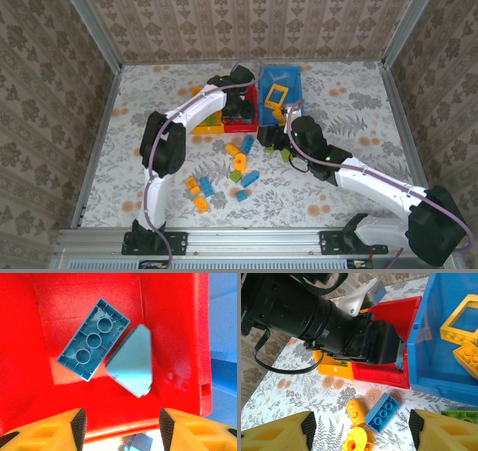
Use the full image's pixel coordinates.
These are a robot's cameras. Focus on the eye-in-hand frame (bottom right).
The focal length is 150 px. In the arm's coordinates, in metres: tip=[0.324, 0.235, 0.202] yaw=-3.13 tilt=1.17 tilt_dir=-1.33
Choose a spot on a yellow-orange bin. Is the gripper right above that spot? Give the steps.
Yellow-orange bin: pixel (333, 367)
Where the gripper would land: (418, 450)
Offset right in the image ≈ -0.144 m
Offset up in the image ≈ 0.178 m
Image right, in the arm's axes = (cos(yaw), sin(yaw)) = (cos(-3.13), sin(-3.13)) = (-1.000, -0.012)
Image up, in the arm's axes = (-sin(yaw), cos(yaw)) = (0.012, -1.000)
Move = offset right * image right + offset up * image up = -0.144 * (-1.000, -0.012) + 0.178 * (0.012, -1.000) = (0.146, -0.176) m
New position = tip + move = (0.324, 0.235) + (0.146, -0.176) = (0.470, 0.059) m
Distance to move = sqrt(0.146^2 + (-0.176)^2) = 0.229 m
Lined up (within 0.02 m)? 0.229 >= 0.02, so no
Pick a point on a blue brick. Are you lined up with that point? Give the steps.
Blue brick: pixel (383, 411)
Where the gripper would land: (418, 450)
Offset right in the image ≈ -0.040 m
Offset up in the image ≈ 0.061 m
Image right, in the arm's axes = (cos(yaw), sin(yaw)) = (cos(-3.13), sin(-3.13)) = (-1.000, -0.012)
Image up, in the arm's axes = (-sin(yaw), cos(yaw)) = (0.012, -1.000)
Move = offset right * image right + offset up * image up = -0.040 * (-1.000, -0.012) + 0.061 * (0.012, -1.000) = (0.041, -0.061) m
New position = tip + move = (0.324, 0.235) + (0.041, -0.061) = (0.365, 0.174) m
Distance to move = sqrt(0.041^2 + (-0.061)^2) = 0.073 m
Lined up (within 0.02 m)? 0.073 >= 0.02, so no
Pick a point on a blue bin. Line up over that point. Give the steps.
Blue bin: pixel (448, 346)
Where the gripper would land: (418, 450)
Offset right in the image ≈ 0.104 m
Offset up in the image ≈ 0.166 m
Image right, in the arm's axes = (cos(yaw), sin(yaw)) = (cos(-3.13), sin(-3.13)) = (-1.000, -0.012)
Image up, in the arm's axes = (-sin(yaw), cos(yaw)) = (0.012, -1.000)
Move = offset right * image right + offset up * image up = 0.104 * (-1.000, -0.012) + 0.166 * (0.012, -1.000) = (-0.102, -0.167) m
New position = tip + move = (0.324, 0.235) + (-0.102, -0.167) = (0.222, 0.068) m
Distance to move = sqrt((-0.102)^2 + (-0.167)^2) = 0.196 m
Lined up before the move (within 0.02 m)? 0.196 >= 0.02, so no
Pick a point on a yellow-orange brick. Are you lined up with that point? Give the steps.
Yellow-orange brick: pixel (468, 356)
Where the gripper would land: (418, 450)
Offset right in the image ≈ 0.118 m
Offset up in the image ≈ 0.120 m
Image right, in the arm's axes = (cos(yaw), sin(yaw)) = (cos(-3.13), sin(-3.13)) = (-1.000, -0.012)
Image up, in the arm's axes = (-sin(yaw), cos(yaw)) = (0.012, -1.000)
Move = offset right * image right + offset up * image up = 0.118 * (-1.000, -0.012) + 0.120 * (0.012, -1.000) = (-0.117, -0.121) m
New position = tip + move = (0.324, 0.235) + (-0.117, -0.121) = (0.207, 0.114) m
Distance to move = sqrt((-0.117)^2 + (-0.121)^2) = 0.168 m
Lined up (within 0.02 m)? 0.168 >= 0.02, so no
